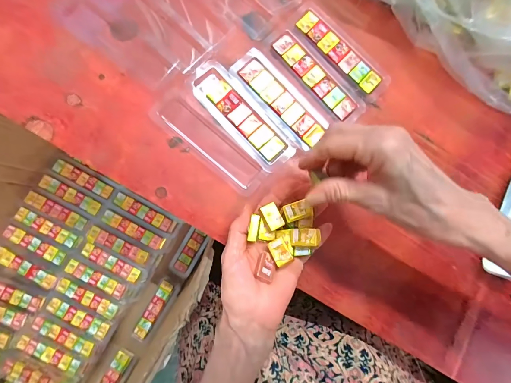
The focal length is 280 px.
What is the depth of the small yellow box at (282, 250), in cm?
26.1
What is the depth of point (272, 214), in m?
0.263
